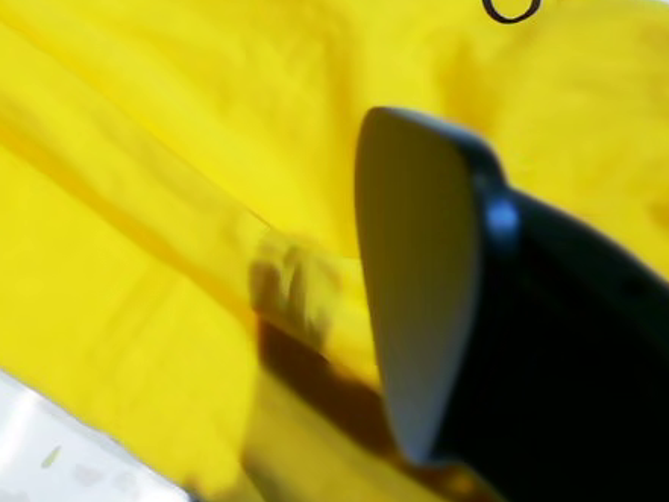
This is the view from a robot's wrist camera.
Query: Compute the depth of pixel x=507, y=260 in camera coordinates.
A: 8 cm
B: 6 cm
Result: A: 8 cm
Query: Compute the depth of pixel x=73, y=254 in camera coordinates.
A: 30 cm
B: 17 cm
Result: A: 30 cm
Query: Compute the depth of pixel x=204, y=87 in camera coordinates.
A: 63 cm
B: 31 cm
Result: B: 31 cm
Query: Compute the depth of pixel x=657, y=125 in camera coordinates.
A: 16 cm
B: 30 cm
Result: B: 30 cm
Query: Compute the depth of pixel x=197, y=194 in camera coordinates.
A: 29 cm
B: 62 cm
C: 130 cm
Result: A: 29 cm
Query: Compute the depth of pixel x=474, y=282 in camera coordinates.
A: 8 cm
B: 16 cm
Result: A: 8 cm
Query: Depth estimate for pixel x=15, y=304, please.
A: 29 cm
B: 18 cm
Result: A: 29 cm
